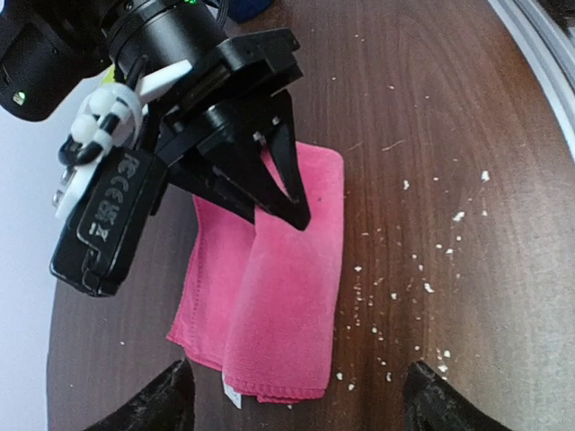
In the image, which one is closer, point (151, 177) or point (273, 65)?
point (151, 177)

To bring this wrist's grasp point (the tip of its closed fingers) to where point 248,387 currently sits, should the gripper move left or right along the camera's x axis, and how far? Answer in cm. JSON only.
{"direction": "left", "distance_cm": 2.4}

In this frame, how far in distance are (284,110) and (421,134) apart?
10.2 cm

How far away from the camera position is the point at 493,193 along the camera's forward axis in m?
0.158

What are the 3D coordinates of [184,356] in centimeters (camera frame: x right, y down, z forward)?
(-9.4, 11.2, 22.9)

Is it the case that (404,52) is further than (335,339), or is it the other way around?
(404,52)

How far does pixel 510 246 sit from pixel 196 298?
23.3 centimetres

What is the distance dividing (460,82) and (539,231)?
0.126m

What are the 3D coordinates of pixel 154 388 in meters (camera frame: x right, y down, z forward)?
(-0.040, 0.047, 0.071)

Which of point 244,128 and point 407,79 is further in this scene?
point 407,79

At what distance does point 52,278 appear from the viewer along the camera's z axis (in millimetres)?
427

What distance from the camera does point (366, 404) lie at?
0.506ft

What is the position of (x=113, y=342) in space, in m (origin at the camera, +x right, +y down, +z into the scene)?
(-0.207, 0.134, 0.285)

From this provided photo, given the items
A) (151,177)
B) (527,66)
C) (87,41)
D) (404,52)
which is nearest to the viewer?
(151,177)

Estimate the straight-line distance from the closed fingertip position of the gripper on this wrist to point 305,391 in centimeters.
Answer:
6.6

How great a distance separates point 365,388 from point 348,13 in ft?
1.164

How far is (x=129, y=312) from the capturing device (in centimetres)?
28.4

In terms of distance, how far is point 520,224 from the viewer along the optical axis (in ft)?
0.474

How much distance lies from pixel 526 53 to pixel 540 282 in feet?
0.599

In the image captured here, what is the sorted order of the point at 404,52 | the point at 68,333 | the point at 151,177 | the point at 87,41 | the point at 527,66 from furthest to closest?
the point at 68,333
the point at 404,52
the point at 527,66
the point at 87,41
the point at 151,177

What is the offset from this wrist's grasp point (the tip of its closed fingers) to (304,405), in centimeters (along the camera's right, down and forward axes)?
(0.5, 6.3, 7.8)

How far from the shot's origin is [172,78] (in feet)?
0.354

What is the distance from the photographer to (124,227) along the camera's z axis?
3.28 inches

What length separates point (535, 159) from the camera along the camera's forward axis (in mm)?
149

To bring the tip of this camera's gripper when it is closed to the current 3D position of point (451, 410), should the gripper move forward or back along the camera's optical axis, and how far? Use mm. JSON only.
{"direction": "back", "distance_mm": 34}

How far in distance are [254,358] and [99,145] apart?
0.115m

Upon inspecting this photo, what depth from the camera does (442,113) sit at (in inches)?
7.52
